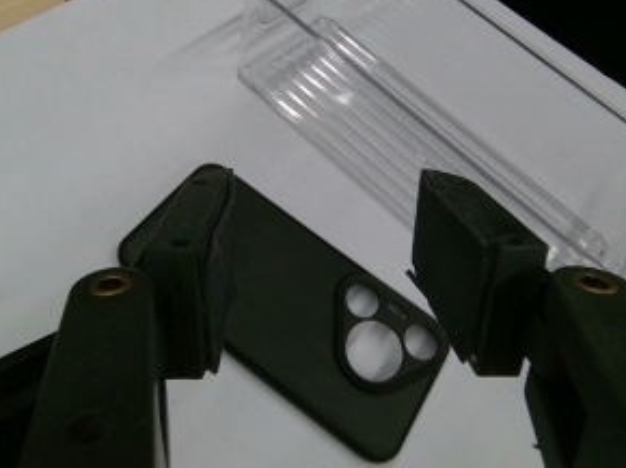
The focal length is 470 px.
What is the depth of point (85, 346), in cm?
6.1
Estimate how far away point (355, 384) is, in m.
0.220
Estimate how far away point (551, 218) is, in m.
0.299
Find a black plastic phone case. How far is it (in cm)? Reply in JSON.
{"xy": [292, 322], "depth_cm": 22.9}
